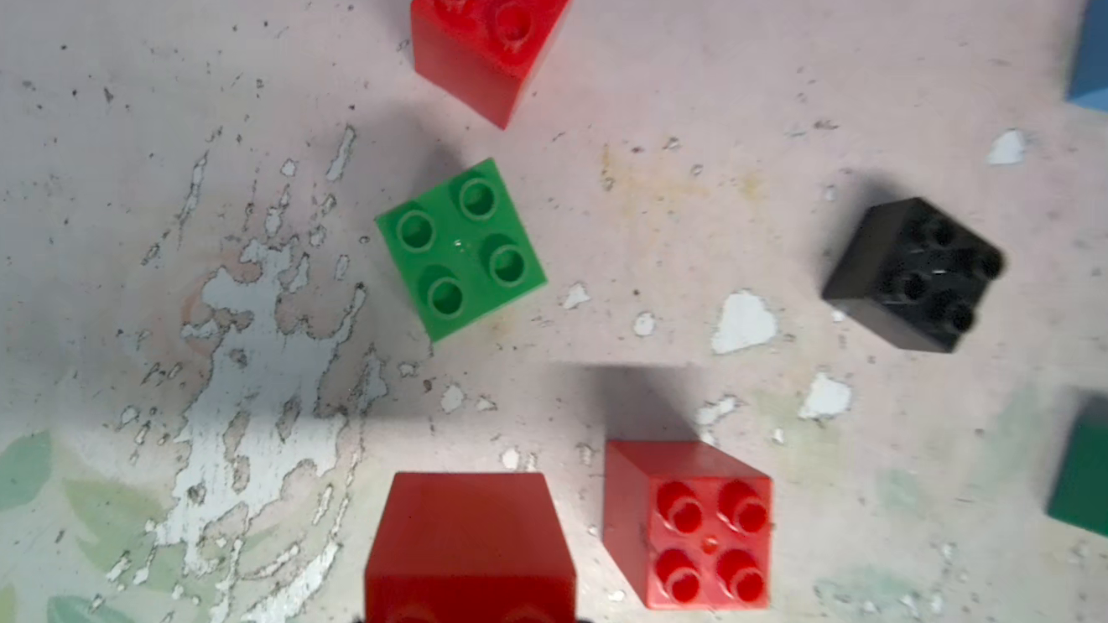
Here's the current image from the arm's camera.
I'd like to know the width of the green square brick located at column 461, row 247. Tell me briefly. -> Probably around 3.1cm.
Given the red square lego brick located at column 468, row 589 and the green square brick located at column 461, row 247, return the one farther from the camera. Tell me briefly. -> the green square brick
